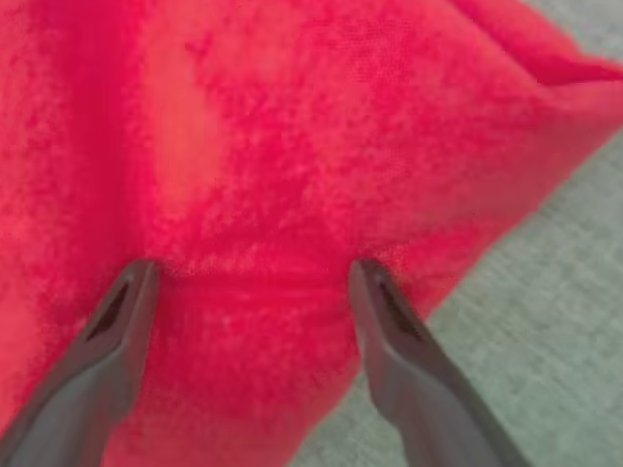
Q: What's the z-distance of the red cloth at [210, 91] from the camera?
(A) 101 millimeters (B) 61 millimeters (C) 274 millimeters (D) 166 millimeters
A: A
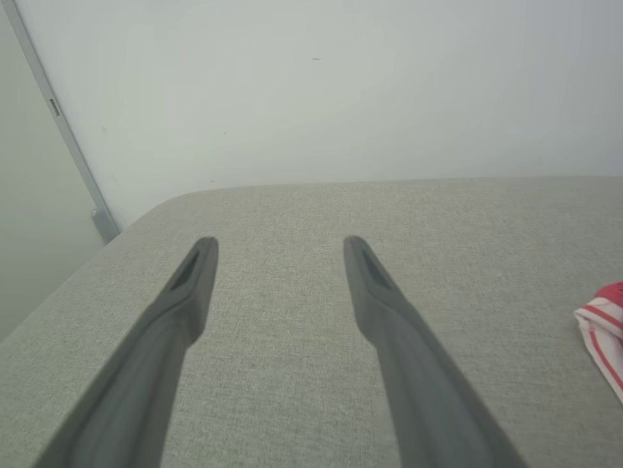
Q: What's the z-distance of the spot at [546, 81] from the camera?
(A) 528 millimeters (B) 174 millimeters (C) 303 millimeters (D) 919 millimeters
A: A
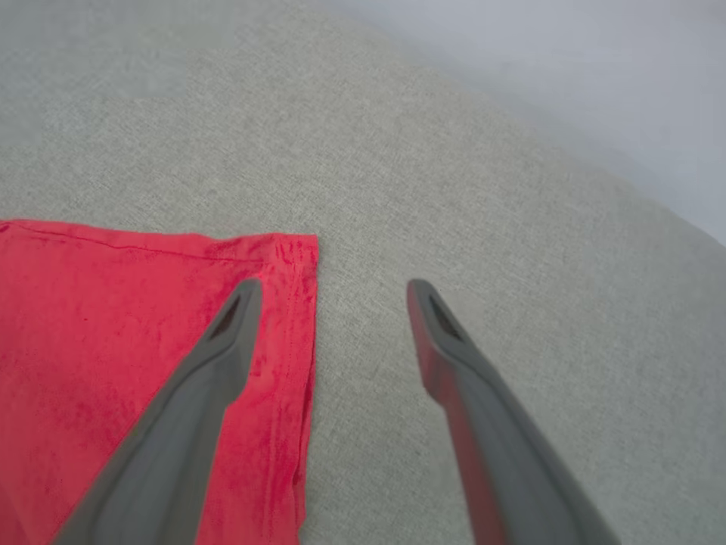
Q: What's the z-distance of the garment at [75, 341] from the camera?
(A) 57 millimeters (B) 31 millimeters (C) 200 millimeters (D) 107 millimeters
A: C
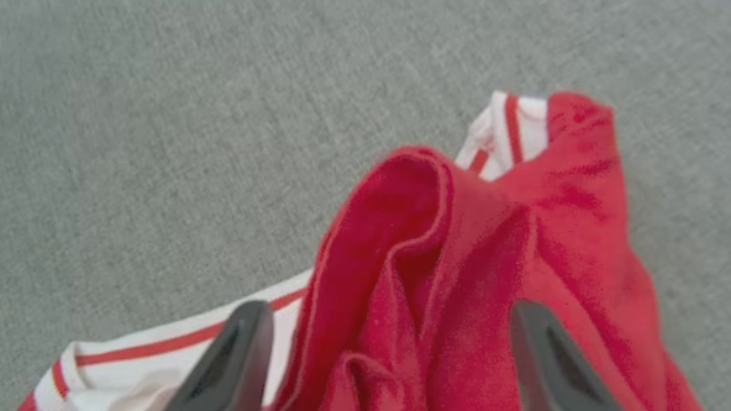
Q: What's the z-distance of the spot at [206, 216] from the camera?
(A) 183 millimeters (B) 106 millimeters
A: A
